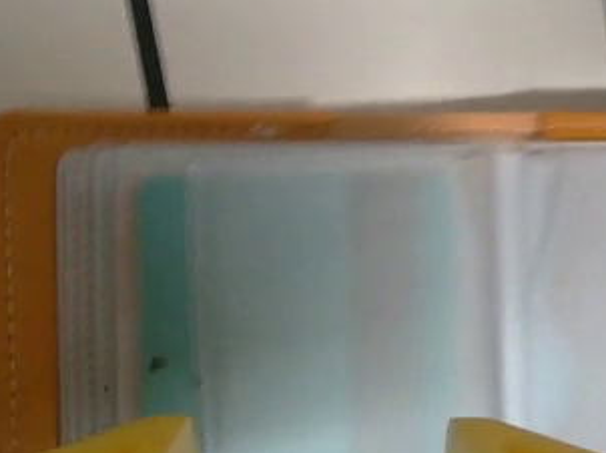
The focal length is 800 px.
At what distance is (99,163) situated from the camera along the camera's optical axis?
12.1 cm

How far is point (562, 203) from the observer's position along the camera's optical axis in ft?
0.507

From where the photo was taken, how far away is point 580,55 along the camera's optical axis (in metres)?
0.162

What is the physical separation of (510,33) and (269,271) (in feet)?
0.232

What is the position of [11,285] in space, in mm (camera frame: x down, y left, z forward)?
(9, 45, 123)

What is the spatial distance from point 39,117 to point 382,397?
74 millimetres

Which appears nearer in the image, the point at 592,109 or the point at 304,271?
the point at 304,271

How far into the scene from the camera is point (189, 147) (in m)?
0.126

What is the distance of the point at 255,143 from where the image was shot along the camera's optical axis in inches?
5.17

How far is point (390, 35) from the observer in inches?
5.78

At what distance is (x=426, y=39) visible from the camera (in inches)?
5.89

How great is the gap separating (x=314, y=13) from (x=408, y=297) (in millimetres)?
54

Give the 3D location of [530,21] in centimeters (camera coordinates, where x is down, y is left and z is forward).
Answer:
(-4.2, -4.6, 15.8)

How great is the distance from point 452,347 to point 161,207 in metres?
0.059

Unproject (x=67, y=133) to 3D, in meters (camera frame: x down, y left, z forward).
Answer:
(-0.015, 0.037, 0.126)

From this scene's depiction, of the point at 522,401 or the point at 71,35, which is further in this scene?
the point at 522,401

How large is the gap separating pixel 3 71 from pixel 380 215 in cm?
6.6

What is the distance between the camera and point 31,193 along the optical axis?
0.404 ft

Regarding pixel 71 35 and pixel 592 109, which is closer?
pixel 71 35

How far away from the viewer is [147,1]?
0.131 metres

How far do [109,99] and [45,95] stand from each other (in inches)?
0.40
